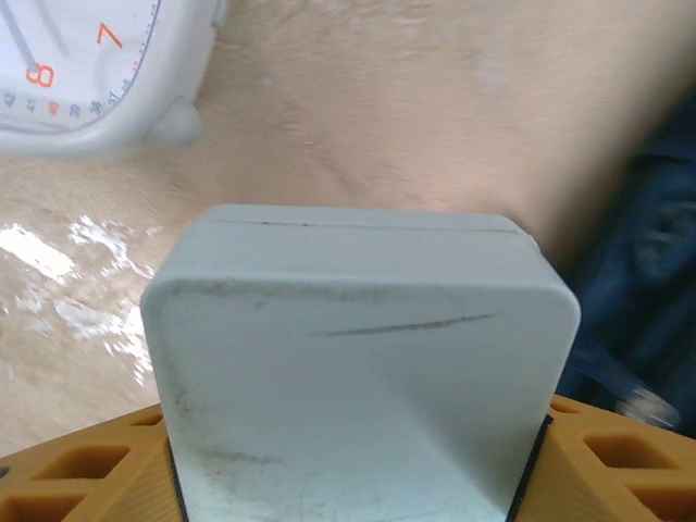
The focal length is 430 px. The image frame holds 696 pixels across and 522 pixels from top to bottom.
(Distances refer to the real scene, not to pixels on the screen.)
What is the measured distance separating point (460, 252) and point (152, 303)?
43mm

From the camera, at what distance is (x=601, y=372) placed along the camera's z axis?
159mm

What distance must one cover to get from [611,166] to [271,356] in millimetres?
180

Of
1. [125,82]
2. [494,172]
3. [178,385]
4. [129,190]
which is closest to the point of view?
[178,385]

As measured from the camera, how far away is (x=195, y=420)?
64 mm

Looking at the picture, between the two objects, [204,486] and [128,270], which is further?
[128,270]

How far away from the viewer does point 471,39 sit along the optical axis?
0.146m

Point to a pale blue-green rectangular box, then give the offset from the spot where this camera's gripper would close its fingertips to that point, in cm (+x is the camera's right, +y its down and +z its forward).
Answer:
[359, 359], offset (0.1, -2.0, -3.4)

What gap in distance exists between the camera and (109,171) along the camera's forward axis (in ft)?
0.426

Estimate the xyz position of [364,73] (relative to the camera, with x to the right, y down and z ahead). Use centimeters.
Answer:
(0.7, -6.1, 14.0)

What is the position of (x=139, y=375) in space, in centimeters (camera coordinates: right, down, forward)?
(-7.5, 4.3, 15.5)

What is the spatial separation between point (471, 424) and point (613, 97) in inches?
6.39

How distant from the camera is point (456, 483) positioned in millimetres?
72

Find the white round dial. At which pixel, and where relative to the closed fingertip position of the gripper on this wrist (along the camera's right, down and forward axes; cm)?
[76, 65], offset (-5.3, -7.2, -1.2)

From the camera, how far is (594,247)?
16.2 cm

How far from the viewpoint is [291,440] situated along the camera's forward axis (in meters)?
0.066

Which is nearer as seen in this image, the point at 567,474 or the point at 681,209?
the point at 567,474

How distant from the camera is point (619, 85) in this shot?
167 millimetres

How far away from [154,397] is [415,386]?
5.18 inches
